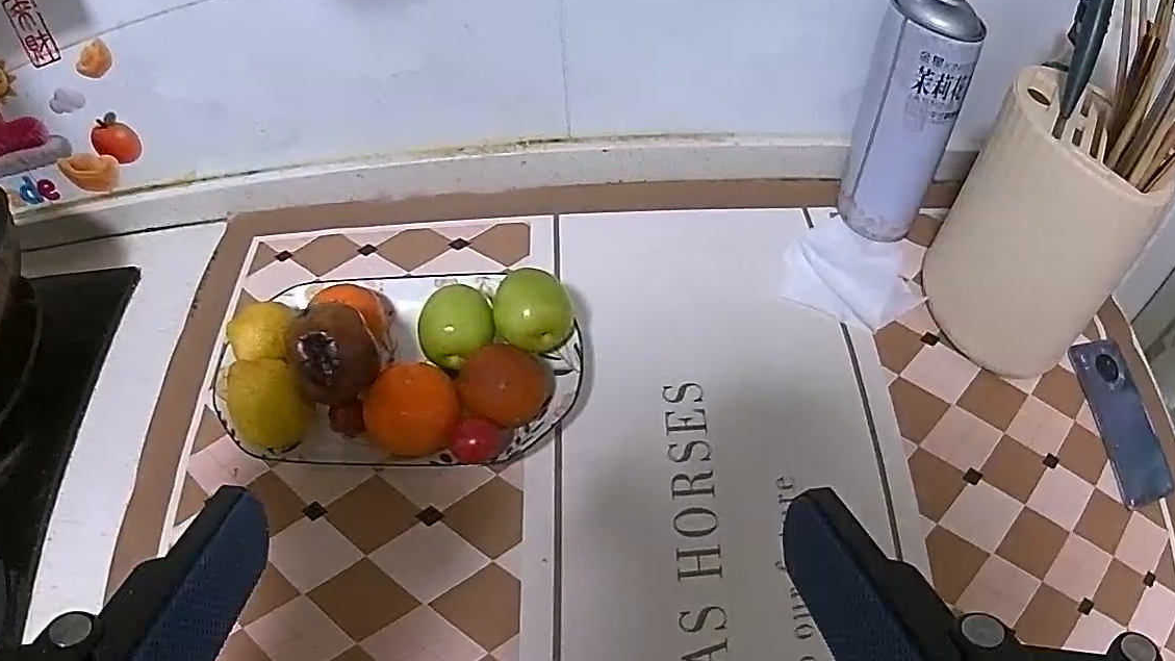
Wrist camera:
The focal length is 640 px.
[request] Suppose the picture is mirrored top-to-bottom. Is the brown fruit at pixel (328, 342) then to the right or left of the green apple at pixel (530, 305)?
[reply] left
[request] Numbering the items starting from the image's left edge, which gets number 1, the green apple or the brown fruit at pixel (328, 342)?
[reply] the brown fruit
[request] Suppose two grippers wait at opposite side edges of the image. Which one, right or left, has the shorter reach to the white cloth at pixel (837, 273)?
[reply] right
